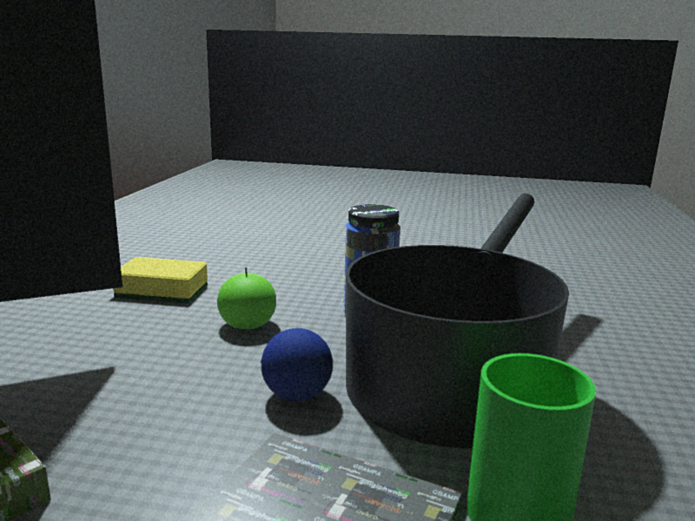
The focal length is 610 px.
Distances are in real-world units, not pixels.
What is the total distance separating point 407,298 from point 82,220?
33.9 cm

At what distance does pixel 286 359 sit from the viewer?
533 millimetres

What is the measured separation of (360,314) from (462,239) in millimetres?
601

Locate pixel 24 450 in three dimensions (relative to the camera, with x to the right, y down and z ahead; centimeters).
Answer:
(-23.3, 13.7, 44.1)

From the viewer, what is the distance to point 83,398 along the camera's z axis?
0.560 metres

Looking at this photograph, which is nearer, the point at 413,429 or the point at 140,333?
the point at 413,429

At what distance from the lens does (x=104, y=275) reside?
61.6 cm

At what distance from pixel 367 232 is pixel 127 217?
0.643m

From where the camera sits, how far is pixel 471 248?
0.647m

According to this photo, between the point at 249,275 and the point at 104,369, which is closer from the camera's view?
the point at 104,369

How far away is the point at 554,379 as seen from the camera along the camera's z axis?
1.403ft

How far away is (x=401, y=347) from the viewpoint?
1.612ft

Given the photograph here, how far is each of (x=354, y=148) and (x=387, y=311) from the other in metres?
1.267

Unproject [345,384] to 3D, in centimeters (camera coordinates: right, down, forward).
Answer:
(-0.2, 12.1, 59.8)

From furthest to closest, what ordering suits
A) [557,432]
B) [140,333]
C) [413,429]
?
[140,333] > [413,429] > [557,432]

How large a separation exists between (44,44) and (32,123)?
0.070 m

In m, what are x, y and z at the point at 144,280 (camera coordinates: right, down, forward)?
(-0.257, 0.026, 0.773)

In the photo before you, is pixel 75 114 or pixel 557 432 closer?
pixel 557 432

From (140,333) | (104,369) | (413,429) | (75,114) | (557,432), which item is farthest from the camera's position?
(140,333)

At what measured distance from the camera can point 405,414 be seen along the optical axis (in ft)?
1.669

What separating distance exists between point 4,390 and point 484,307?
48.1 centimetres

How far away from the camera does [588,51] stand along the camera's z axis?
1523 millimetres

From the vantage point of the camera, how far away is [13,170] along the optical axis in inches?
21.80
